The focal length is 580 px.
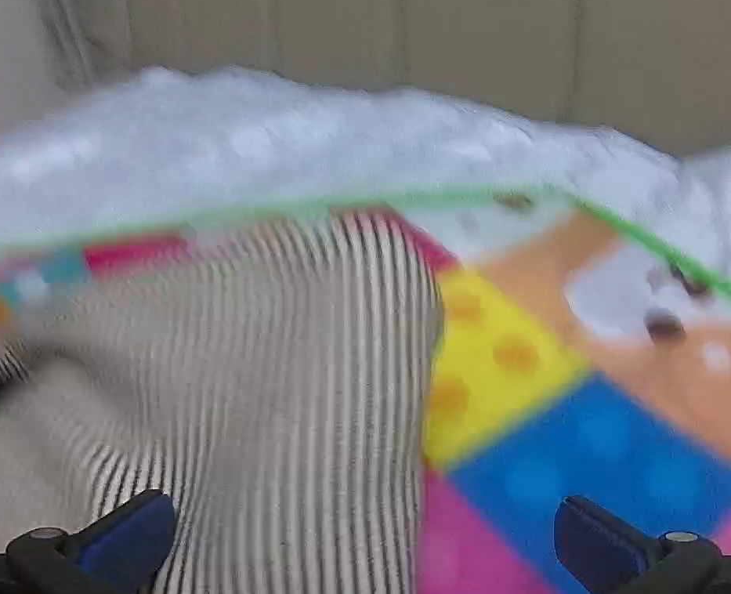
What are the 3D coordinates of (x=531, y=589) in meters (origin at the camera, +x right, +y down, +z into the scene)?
(0.058, 0.100, 0.178)

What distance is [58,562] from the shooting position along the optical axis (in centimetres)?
7.3

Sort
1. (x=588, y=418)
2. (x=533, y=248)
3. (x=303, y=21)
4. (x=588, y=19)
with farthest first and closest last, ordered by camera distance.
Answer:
(x=303, y=21) > (x=588, y=19) > (x=533, y=248) > (x=588, y=418)

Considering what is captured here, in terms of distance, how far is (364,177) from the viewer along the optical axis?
477mm

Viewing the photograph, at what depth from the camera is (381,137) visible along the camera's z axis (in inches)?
21.80

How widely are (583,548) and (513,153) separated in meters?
0.440

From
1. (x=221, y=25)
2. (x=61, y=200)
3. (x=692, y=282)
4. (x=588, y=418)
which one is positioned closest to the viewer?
(x=588, y=418)

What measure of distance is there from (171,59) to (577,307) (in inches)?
29.66

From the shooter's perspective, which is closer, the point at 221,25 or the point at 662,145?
the point at 662,145

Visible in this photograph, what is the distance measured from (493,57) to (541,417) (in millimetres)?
413

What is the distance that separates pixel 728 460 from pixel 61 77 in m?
1.795

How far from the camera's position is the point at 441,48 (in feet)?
1.847

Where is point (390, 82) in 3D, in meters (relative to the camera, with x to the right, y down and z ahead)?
(0.027, -0.238, 0.619)

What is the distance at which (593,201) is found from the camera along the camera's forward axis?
0.415m

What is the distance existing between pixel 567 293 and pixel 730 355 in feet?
0.320

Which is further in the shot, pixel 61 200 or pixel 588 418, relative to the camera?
pixel 61 200

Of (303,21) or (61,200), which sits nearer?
(61,200)

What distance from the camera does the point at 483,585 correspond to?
0.182 meters

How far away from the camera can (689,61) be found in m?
0.420

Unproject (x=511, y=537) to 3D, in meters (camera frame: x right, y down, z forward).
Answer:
(0.054, 0.087, 0.198)

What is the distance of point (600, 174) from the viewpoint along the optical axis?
1.490 ft

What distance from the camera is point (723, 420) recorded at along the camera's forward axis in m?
0.223

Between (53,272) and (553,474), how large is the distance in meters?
0.362
